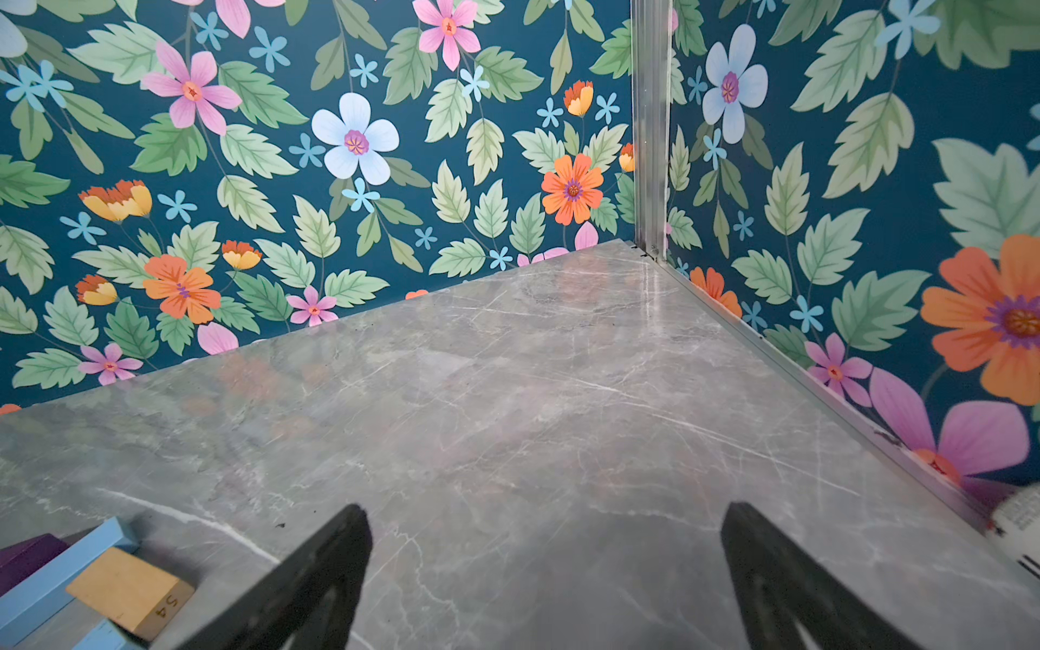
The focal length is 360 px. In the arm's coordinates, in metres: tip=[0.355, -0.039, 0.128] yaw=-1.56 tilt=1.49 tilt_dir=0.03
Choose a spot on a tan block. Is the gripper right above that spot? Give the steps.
Tan block: pixel (131, 592)
Spot straight below the gripper: below the image
Error right in the image: about -0.261 m
Error up in the image: about 0.050 m
Image right, in the arm's axes = (cos(yaw), sin(yaw)) = (cos(-1.56), sin(-1.56)) = (0.011, -1.000)
Image up, in the arm's axes = (-sin(yaw), cos(yaw)) = (1.000, 0.011)
Move = error right * image right + error up * image up = -0.261 * (0.011, -1.000) + 0.050 * (1.000, 0.011) = (0.047, 0.262) m
Goal = tip + move = (0.355, -0.039) + (0.047, 0.262) = (0.402, 0.223) m
Length of the move = sqrt(0.047^2 + 0.262^2) = 0.266 m
Lined up (within 0.02 m)? 0.266 >= 0.02, so no
